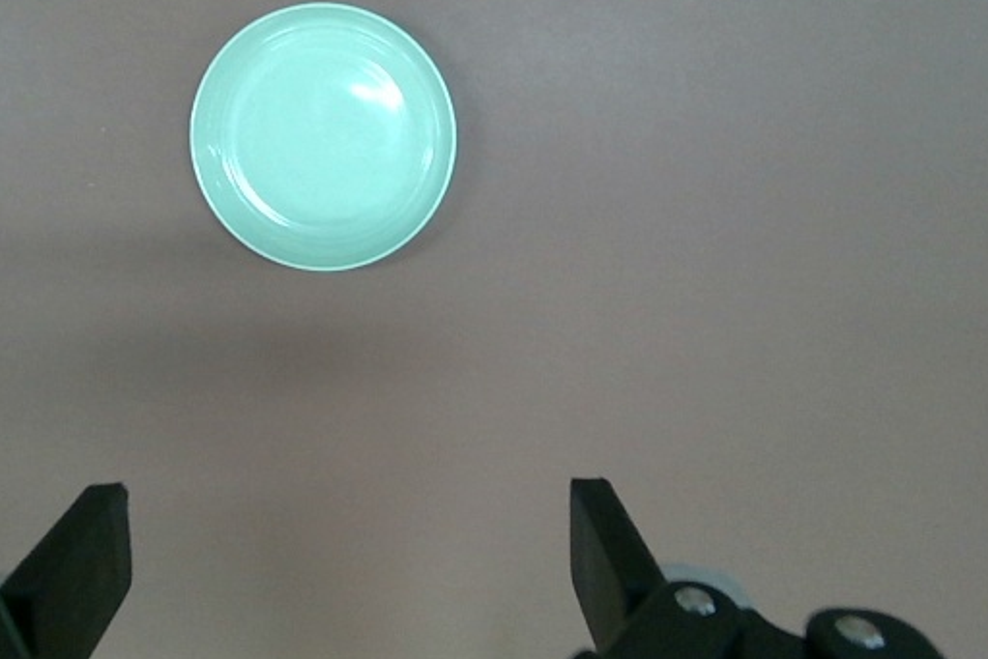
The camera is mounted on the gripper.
<question>Can you estimate how wide the mint plate seen at x=321, y=134 actually is?</question>
<answer>Approximately 20.2 cm.</answer>
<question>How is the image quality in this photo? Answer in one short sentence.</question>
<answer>The image is a little soft and grainy, but the scene is still easy to make out.</answer>
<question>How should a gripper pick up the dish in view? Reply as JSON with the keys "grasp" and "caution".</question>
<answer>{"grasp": "Pinch the rim with one finger on each side of the edge, then lift slowly.", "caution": "The surface looks glossy and may be slippery or breakable, so grip gently but securely."}</answer>
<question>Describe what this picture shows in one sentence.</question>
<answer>A round mint-green plate sits on a plain greyish-brown surface, with the black fingers of a gripper showing at the bottom of the view.</answer>
<question>Please report the distance between the lens and the mint plate seen at x=321, y=134.</question>
<answer>The depth is 57.6 cm.</answer>
